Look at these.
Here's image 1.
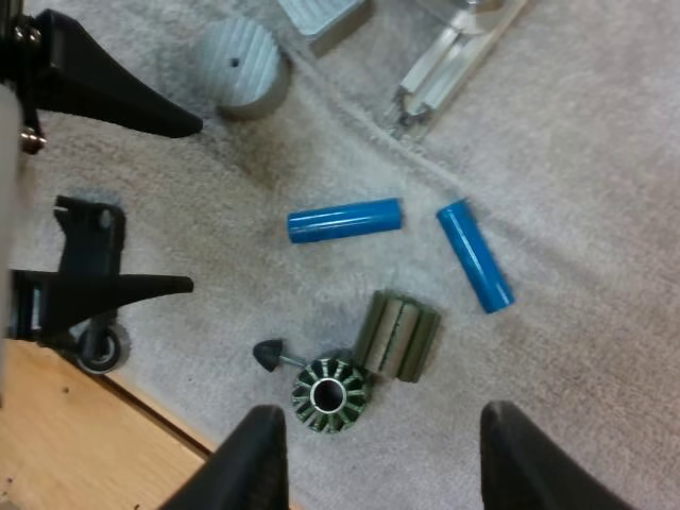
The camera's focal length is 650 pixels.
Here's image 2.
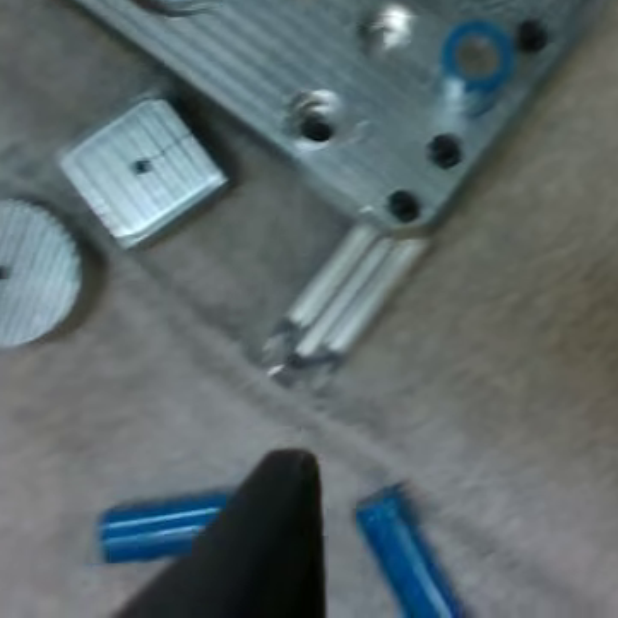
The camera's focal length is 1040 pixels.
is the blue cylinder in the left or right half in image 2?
left

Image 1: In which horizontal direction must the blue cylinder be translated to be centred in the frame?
left

